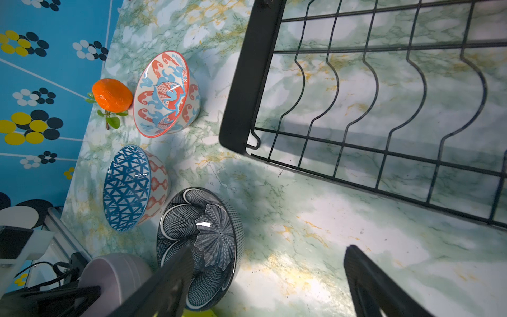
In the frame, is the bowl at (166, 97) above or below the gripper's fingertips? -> above
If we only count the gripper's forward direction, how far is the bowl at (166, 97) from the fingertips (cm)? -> about 25.4 cm
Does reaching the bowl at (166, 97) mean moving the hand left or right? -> left
